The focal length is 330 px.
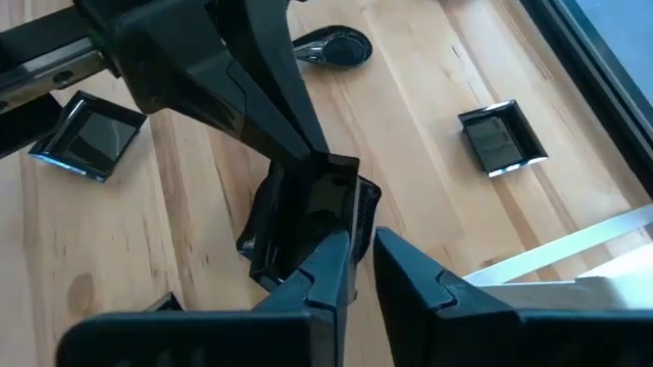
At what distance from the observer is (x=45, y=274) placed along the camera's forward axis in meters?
0.232

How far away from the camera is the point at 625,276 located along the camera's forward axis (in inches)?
4.51

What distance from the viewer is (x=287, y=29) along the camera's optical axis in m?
0.125

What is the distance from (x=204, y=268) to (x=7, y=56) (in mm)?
176

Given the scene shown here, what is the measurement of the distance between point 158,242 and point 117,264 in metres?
0.031

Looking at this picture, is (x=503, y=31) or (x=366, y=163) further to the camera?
(x=503, y=31)

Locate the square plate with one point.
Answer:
[306,220]

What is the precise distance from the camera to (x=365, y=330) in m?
0.242

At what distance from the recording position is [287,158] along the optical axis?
129mm

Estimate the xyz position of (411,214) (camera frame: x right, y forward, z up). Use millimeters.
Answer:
(66, 276, -26)

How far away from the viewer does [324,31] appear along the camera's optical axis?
311 mm

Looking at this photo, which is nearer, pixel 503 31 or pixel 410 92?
pixel 410 92

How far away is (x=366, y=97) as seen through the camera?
31.0 cm

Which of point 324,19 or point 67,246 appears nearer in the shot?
point 67,246

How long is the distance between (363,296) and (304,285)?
198 mm

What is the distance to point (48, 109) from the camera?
12.5 cm

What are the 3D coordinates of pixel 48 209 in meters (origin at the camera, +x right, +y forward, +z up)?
(-0.215, 0.247, -0.019)

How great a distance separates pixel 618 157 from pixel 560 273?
140 millimetres
